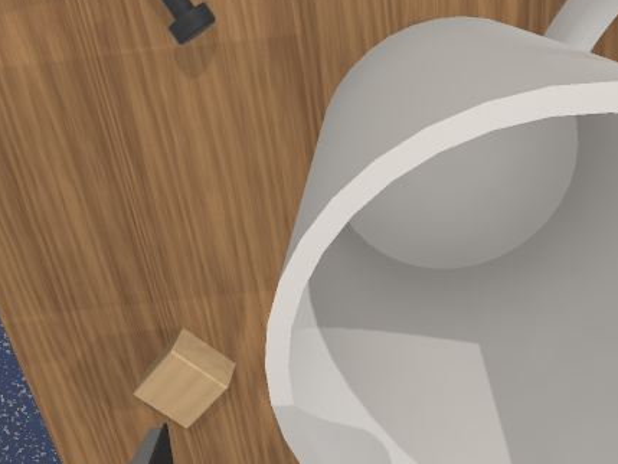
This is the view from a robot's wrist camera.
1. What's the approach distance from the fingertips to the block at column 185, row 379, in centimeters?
5.7 centimeters
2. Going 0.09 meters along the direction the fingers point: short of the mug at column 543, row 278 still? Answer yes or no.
no
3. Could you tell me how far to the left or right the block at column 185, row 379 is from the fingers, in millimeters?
left by 55 millimeters
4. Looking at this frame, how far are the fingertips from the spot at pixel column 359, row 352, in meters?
0.021 meters
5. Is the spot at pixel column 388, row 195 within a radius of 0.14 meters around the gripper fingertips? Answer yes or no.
yes
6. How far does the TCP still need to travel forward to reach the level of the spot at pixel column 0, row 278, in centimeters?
7.3 centimeters
